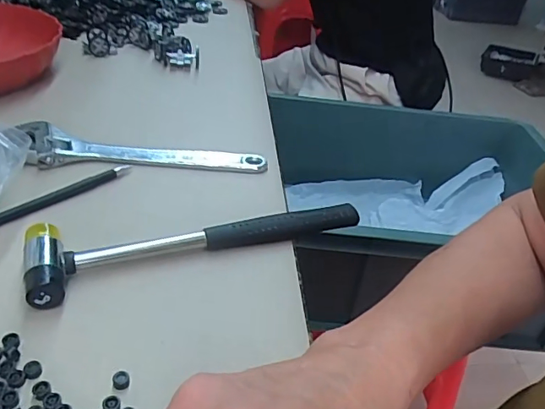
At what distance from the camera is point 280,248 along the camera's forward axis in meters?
0.382

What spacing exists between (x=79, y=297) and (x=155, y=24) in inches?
23.11

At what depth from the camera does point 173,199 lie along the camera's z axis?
17.62 inches

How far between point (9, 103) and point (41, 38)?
99mm

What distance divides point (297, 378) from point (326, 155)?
27.90 inches

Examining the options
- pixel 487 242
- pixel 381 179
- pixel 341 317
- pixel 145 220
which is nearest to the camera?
pixel 487 242

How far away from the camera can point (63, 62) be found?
65.6 centimetres

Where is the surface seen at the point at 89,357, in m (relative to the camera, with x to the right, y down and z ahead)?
(-0.105, 0.088, 0.282)

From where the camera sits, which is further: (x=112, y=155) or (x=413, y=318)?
(x=112, y=155)

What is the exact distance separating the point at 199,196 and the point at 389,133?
0.481 metres

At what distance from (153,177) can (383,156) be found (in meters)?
0.523

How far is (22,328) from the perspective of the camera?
0.966ft

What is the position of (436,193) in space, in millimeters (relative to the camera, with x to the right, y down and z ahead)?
(275, -18, 823)

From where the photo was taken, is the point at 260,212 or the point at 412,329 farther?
the point at 260,212

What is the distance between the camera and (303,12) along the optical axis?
81.75 inches

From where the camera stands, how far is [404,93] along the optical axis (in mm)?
1005

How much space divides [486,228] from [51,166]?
36.1cm

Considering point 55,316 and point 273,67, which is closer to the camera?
point 55,316

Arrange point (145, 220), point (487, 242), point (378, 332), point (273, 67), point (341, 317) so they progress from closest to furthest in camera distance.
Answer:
point (378, 332)
point (487, 242)
point (145, 220)
point (341, 317)
point (273, 67)

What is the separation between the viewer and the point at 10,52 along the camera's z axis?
625mm

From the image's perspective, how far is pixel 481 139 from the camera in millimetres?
832

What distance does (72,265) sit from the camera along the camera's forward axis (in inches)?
12.81

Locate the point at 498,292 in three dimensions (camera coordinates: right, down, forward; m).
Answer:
(0.135, 0.053, 0.294)
